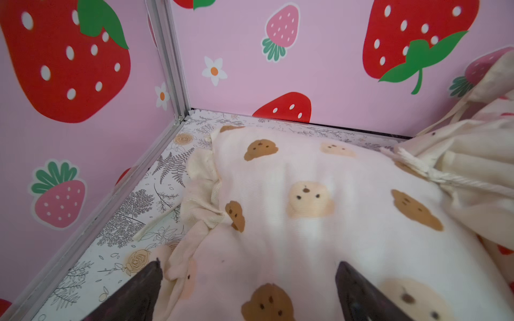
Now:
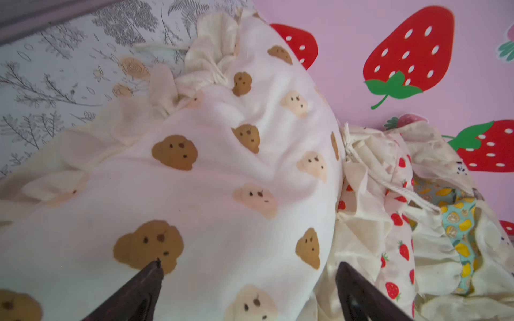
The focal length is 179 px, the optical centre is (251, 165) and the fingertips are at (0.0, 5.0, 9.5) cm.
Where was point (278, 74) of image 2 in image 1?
[265, 179]
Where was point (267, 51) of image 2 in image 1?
[244, 158]
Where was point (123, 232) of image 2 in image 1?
out of view
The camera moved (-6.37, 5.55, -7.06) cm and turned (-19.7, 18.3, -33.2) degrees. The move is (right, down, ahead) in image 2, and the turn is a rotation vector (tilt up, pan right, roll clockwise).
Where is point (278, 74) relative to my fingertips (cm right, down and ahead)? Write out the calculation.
Match in image 1: (265, 179)
Lens distortion: small
Without the rotation = (265, 179) rotated by (19.7, -18.3, 33.2) degrees = (217, 108)
Parallax in x = 217 - 278 = -61 px
Pixels from centre = 217 - 251 = -34 px
Depth = (focal length · move right - pixels from centre · move ahead) / parallax = (179 · (-6.37) - (-34) · (-7.06)) / (-61) = (-1140.23 - 240.04) / (-61) = -1380.27 / (-61) = 22.6 cm
Right of the camera ≈ 3.3 cm
Down from the camera ≈ -10.7 cm
Offset = (right, down, depth) - fingertips = (3.3, -10.7, 22.6) - (0.0, 5.0, 9.5) = (3.3, -15.7, 13.1) cm
Between the fingers? no
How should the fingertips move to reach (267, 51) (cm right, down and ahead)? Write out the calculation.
Match in image 1: (244, 158)
Lens distortion: small
Without the rotation = (244, 158) rotated by (19.7, -18.3, 33.2) degrees = (209, 72)
Parallax in x = 209 - 267 = -58 px
Pixels from centre = 209 - 251 = -42 px
Depth = (focal length · move right - pixels from centre · move ahead) / parallax = (179 · (-6.37) - (-42) · (-7.06)) / (-58) = (-1140.23 - 296.52) / (-58) = -1436.75 / (-58) = 24.8 cm
Right of the camera ≈ 2.2 cm
Down from the camera ≈ -14.8 cm
Offset = (right, down, depth) - fingertips = (2.2, -14.8, 24.8) - (0.0, 5.0, 9.5) = (2.2, -19.8, 15.3) cm
Between the fingers? no
